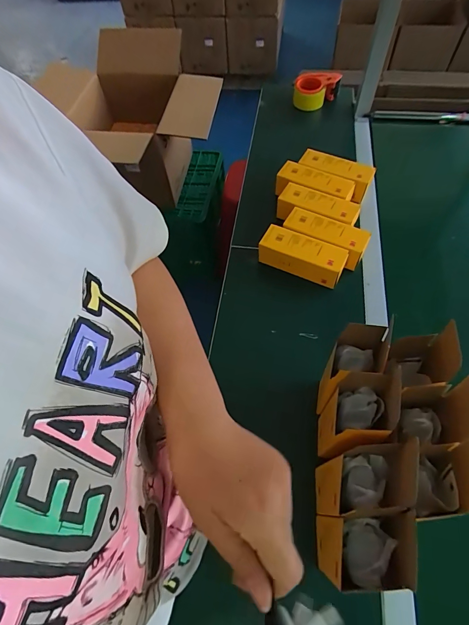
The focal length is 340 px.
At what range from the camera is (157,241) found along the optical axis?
34.5 cm

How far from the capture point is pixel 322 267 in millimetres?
677

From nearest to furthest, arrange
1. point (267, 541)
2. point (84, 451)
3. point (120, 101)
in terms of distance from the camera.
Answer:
point (84, 451)
point (267, 541)
point (120, 101)

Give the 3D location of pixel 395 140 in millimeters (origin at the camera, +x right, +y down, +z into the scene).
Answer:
(512, -548, 1075)

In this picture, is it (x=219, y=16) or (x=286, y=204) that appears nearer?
(x=286, y=204)

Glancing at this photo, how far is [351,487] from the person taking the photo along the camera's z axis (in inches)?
14.90

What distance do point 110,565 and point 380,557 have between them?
29.1 cm

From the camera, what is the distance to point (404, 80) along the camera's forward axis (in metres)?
1.306

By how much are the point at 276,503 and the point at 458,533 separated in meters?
0.430

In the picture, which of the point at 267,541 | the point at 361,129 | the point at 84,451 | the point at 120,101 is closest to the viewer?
the point at 84,451

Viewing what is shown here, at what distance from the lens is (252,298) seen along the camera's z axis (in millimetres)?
962

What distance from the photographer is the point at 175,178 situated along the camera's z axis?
4.942 feet

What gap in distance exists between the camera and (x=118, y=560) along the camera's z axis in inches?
7.34

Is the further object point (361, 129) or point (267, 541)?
point (361, 129)

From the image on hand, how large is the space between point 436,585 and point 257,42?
2.682 metres

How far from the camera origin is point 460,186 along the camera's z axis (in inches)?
46.23

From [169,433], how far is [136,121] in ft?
5.118

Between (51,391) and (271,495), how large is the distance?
0.154m

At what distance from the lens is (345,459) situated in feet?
1.324

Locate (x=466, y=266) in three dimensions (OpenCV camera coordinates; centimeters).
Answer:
(53.0, -10.5, 77.3)

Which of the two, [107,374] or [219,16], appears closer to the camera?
[107,374]

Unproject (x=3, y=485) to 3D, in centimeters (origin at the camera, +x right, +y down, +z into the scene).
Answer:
(-10.2, 7.6, 14.9)
